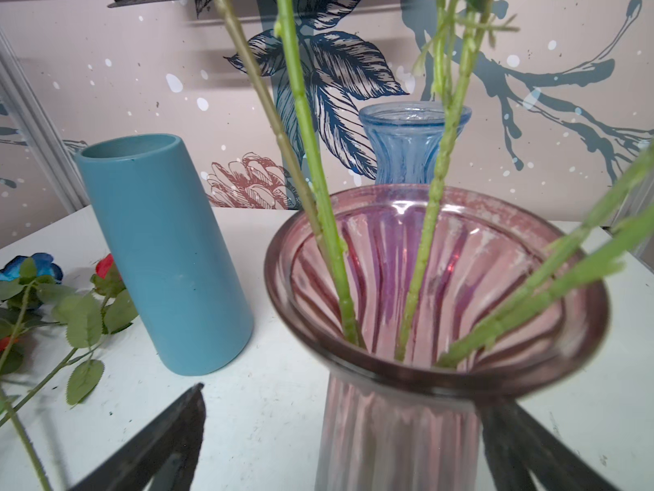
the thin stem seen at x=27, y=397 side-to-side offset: left 29.8 cm
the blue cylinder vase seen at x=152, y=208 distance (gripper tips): 19.4 cm
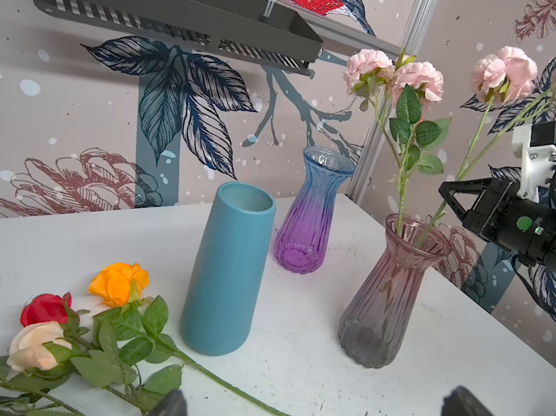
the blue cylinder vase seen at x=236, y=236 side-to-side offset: left 8.6 cm
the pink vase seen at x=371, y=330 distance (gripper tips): 42.8 cm
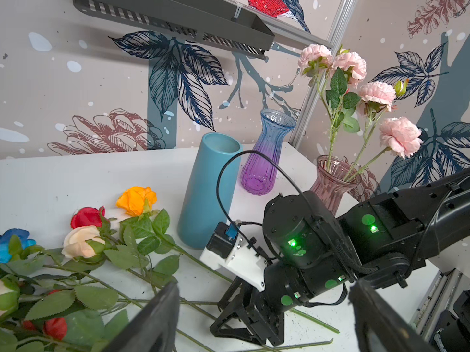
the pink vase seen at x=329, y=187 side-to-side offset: right 13.3 cm
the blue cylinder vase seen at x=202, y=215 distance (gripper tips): 33.5 cm
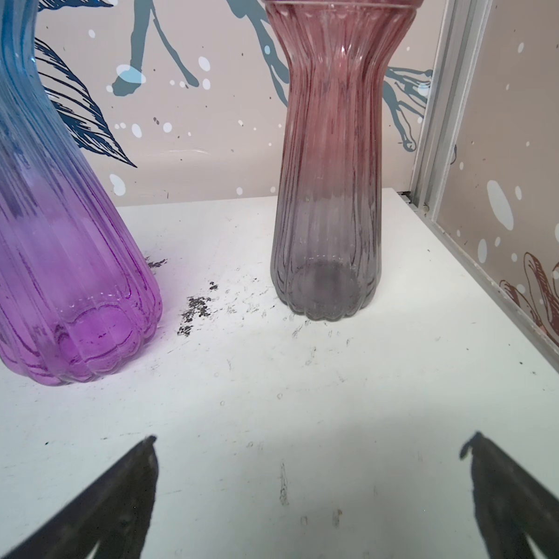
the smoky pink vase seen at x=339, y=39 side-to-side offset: right 1.6 cm
